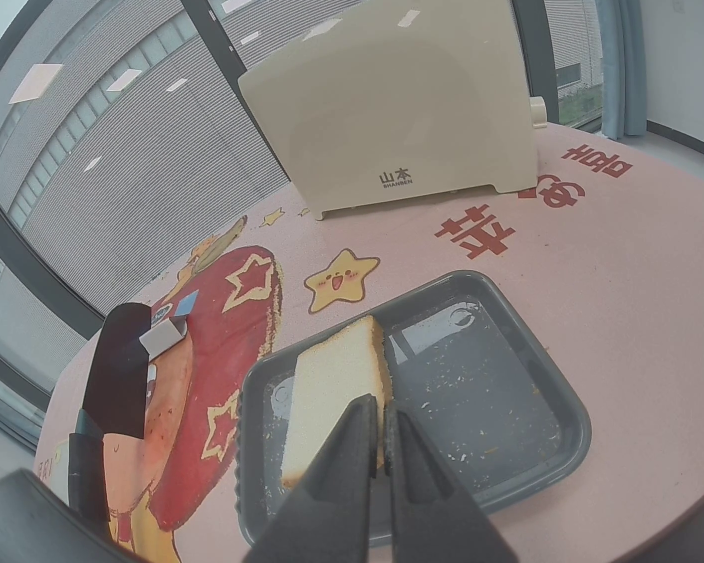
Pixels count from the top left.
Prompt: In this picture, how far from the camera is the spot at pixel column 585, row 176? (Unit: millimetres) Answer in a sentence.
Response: From where the picture was taken, the spot at pixel column 585, row 176 is about 151mm away.

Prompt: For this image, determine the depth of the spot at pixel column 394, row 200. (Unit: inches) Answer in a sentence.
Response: From the viewpoint of this photo, the spot at pixel column 394, row 200 is 9.5in away.

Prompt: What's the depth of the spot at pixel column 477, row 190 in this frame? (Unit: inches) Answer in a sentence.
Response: Seen from the camera, the spot at pixel column 477, row 190 lies at a depth of 7.8in.

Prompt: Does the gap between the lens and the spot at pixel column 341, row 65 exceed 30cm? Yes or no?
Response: No.

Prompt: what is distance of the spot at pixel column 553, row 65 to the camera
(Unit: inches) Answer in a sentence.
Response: The camera is separated from the spot at pixel column 553, row 65 by 34.5in.

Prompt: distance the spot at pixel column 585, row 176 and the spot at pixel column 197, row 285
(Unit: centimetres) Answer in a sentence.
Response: The real-world distance between the spot at pixel column 585, row 176 and the spot at pixel column 197, row 285 is approximately 44.5cm.

